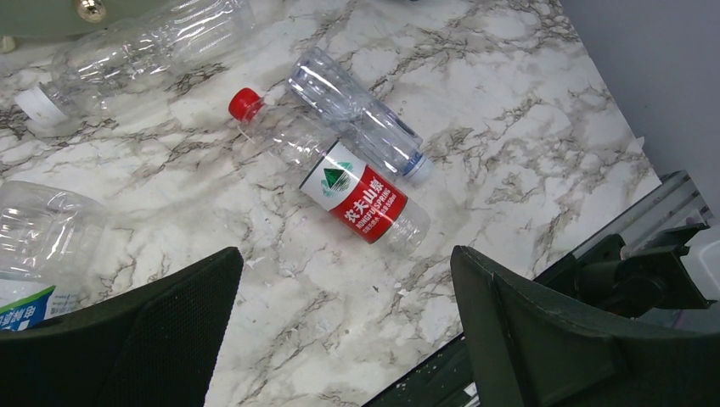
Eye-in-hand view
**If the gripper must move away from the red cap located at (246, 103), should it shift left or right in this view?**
right

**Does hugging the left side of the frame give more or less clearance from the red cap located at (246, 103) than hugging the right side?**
less

